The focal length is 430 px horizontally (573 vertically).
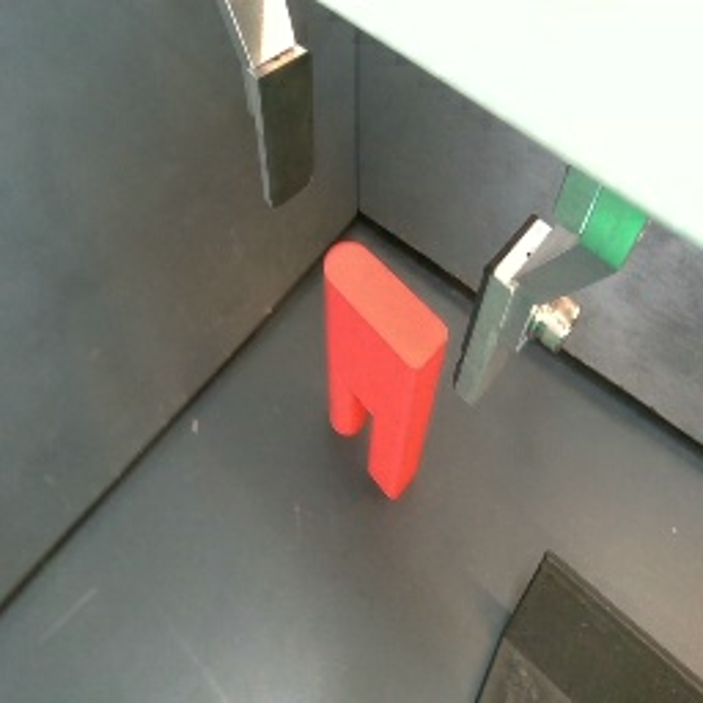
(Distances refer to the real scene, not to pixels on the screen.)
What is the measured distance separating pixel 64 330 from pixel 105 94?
0.105 m

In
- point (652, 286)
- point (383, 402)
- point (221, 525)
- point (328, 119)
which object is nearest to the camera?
point (383, 402)

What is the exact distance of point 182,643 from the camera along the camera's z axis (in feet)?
0.716

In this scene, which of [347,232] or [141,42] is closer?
[141,42]

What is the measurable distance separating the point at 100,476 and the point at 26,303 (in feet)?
0.264

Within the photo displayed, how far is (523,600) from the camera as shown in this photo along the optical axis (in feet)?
0.684

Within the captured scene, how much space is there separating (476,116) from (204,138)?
0.193 m

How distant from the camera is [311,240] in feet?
1.082

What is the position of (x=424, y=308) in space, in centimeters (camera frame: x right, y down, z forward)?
(3.5, -1.5, 18.8)

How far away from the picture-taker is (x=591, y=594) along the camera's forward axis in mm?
195

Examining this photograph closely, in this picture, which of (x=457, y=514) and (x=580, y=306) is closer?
(x=457, y=514)

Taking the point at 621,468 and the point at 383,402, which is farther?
the point at 621,468

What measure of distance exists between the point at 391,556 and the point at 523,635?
0.233 feet

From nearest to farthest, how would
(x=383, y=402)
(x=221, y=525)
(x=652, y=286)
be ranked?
(x=383, y=402)
(x=221, y=525)
(x=652, y=286)

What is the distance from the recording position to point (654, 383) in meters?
0.270

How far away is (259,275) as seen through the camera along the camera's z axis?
0.998 ft

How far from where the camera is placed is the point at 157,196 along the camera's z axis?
264 mm

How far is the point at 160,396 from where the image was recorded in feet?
0.867

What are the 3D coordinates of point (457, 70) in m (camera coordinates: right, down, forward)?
(0.021, -0.039, 0.077)

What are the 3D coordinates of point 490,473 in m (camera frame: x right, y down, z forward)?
(0.090, 0.055, 0.262)

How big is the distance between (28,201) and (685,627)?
38.4 cm

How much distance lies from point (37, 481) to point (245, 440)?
0.112 metres

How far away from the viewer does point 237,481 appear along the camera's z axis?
0.259 metres
